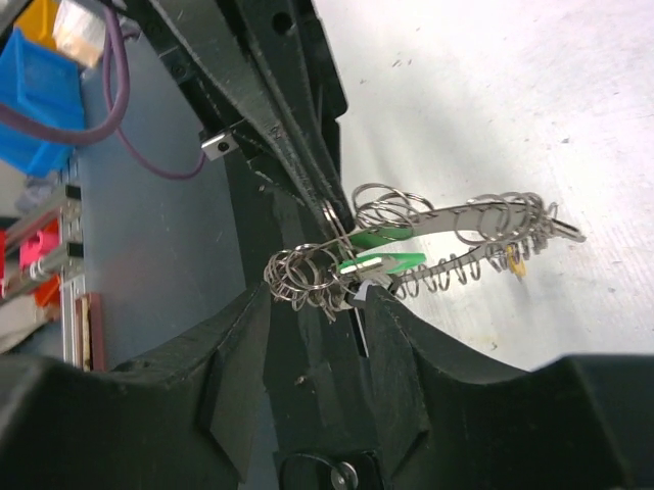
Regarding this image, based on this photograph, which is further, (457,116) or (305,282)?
(457,116)

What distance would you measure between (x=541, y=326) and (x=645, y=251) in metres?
0.095

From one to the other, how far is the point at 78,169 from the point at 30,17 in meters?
0.366

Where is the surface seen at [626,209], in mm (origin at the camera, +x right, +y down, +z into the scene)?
(240, -27, 316)

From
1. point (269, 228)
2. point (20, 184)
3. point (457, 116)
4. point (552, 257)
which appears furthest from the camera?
point (20, 184)

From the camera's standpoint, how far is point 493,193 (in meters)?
0.373

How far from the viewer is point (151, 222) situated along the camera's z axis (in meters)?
0.647

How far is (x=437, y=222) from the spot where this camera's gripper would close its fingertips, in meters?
0.054

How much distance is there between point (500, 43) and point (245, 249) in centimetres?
37.0

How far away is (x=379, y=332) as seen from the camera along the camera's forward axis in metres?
0.112

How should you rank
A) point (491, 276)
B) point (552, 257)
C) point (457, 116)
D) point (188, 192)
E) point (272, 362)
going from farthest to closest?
point (188, 192) > point (272, 362) > point (457, 116) > point (491, 276) > point (552, 257)

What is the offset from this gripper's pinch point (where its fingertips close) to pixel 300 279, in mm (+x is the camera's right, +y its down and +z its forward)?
(-7, -4, 21)

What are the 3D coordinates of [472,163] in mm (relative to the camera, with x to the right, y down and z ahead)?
(143, -77, 388)

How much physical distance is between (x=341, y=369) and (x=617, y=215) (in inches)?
11.36

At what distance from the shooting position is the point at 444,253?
38.9 cm

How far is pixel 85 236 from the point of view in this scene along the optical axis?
0.753 m

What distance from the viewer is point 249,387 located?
10.9 cm

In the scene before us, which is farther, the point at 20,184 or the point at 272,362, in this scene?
the point at 20,184

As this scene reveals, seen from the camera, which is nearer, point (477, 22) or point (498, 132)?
point (498, 132)

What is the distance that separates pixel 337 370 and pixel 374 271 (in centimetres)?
29.9

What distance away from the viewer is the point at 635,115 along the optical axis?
1.060 feet

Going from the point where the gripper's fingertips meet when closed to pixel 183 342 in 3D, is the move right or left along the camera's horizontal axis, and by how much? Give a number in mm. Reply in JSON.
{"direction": "left", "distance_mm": 29}

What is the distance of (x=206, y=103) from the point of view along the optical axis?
19.9 centimetres

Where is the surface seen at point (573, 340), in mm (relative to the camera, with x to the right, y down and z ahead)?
(201, 78, 322)

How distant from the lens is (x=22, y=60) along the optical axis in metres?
0.749

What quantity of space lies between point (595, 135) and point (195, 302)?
0.499m

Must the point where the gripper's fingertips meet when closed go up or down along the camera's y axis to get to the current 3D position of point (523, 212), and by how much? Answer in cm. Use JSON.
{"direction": "up", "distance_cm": 3.1}
